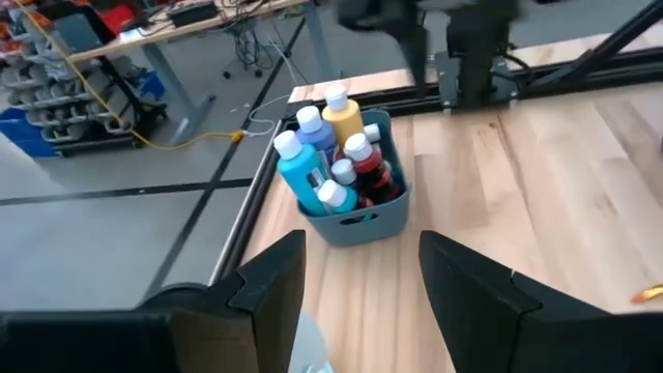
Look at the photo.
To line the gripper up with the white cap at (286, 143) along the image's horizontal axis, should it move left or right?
Left
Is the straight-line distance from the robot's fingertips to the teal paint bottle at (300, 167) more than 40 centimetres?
No
